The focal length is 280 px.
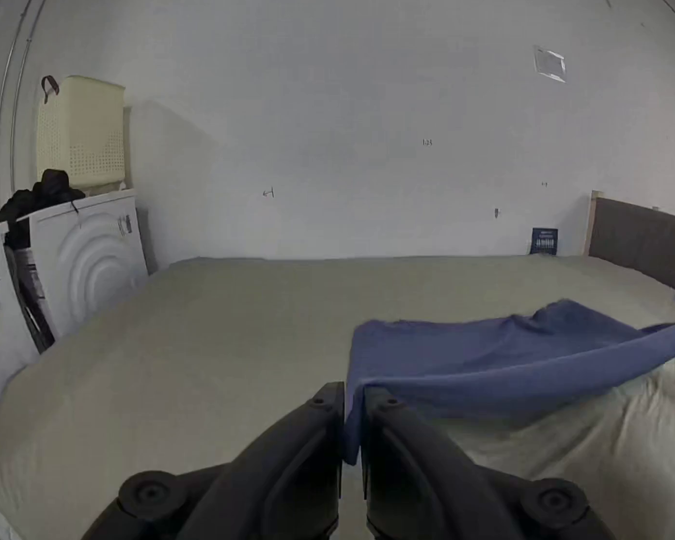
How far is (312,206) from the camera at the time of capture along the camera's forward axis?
3.542 ft

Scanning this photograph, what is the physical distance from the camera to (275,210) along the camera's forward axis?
108.8 centimetres

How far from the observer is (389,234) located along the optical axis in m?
1.107

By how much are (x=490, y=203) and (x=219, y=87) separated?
1.257 m

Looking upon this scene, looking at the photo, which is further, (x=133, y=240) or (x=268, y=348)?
(x=133, y=240)

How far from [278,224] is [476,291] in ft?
2.580

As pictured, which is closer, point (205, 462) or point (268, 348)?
point (205, 462)

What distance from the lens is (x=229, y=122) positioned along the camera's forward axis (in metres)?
0.971

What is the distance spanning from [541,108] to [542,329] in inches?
43.27

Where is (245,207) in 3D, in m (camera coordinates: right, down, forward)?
(-0.381, -0.259, 1.086)

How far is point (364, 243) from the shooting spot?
1.120 meters

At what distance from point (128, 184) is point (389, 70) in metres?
1.278

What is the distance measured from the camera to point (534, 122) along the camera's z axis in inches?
36.05

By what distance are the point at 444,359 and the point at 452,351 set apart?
2.8cm

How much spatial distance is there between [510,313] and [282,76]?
1130mm

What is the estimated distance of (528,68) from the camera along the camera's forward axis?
82.4 cm

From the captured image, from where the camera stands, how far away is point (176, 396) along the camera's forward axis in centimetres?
36.2

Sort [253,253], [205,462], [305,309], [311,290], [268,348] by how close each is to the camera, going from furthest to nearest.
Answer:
[253,253] → [311,290] → [305,309] → [268,348] → [205,462]

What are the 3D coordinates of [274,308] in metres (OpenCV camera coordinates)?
(-0.157, 0.093, 0.665)

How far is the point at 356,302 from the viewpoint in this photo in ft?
2.247

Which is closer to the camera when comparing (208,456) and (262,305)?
(208,456)

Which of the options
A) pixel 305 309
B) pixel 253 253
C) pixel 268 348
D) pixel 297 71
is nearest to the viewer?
pixel 268 348

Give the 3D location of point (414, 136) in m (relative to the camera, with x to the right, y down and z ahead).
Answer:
(0.298, -0.528, 0.977)
